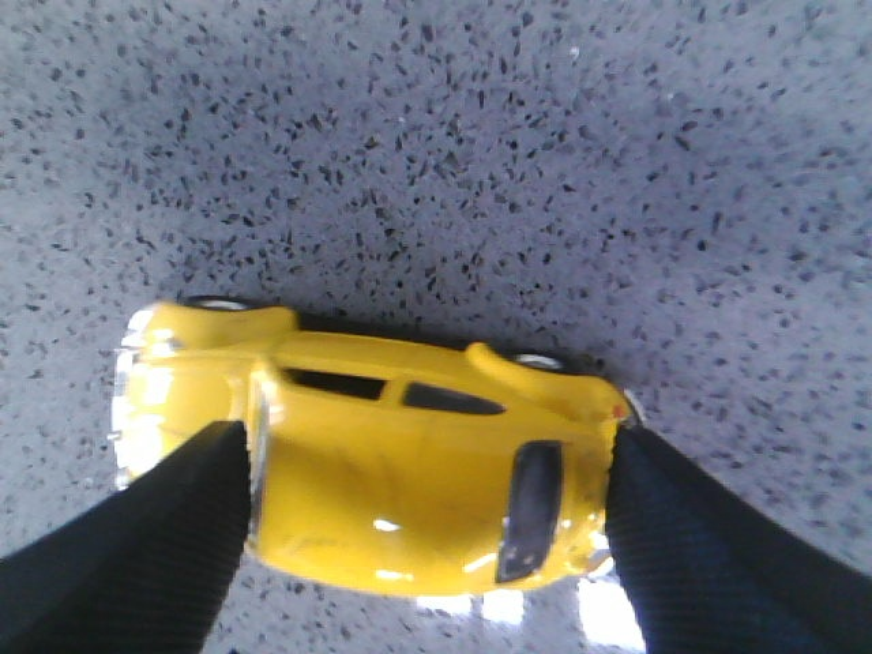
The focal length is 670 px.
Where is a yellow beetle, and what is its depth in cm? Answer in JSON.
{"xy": [418, 469], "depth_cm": 11.1}
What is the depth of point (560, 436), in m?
0.115
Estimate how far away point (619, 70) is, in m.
0.137
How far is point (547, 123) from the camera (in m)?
0.140
